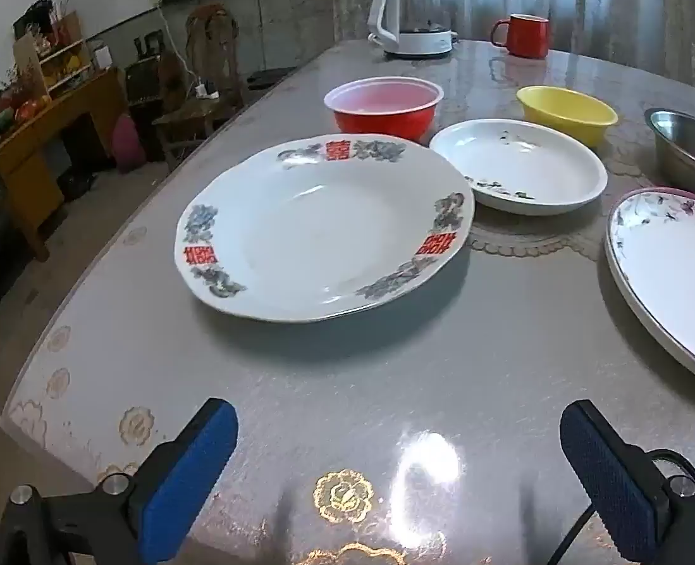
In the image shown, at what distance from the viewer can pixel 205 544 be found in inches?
5.74

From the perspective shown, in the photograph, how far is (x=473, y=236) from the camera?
265 mm

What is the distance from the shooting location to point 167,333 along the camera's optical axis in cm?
24.0

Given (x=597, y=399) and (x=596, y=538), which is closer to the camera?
(x=596, y=538)

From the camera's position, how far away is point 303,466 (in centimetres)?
17.0

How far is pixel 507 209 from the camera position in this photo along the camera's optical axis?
0.26 m

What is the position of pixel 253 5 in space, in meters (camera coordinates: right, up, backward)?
(-0.589, 1.561, -1.757)

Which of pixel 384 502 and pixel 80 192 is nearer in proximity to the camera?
pixel 384 502

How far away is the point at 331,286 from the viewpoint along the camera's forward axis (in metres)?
0.24

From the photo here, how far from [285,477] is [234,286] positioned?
0.355 ft

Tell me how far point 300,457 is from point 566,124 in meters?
0.37

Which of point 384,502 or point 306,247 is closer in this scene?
point 384,502

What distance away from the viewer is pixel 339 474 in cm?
16.5

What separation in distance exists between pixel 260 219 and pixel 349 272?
0.09 meters

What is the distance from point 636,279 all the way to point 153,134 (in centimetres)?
274.7

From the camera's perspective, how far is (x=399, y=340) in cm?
21.3

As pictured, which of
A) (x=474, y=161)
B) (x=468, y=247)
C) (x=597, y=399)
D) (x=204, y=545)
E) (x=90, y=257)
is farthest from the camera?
(x=90, y=257)

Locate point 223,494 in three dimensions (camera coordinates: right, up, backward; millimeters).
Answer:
(-64, -102, -164)

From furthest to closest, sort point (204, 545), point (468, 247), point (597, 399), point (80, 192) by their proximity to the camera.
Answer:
point (80, 192) → point (468, 247) → point (597, 399) → point (204, 545)

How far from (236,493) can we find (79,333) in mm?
191

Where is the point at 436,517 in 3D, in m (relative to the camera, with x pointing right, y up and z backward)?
(0.036, -0.103, -0.144)

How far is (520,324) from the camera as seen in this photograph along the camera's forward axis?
0.682 ft

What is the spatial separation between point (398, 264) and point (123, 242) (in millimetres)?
264
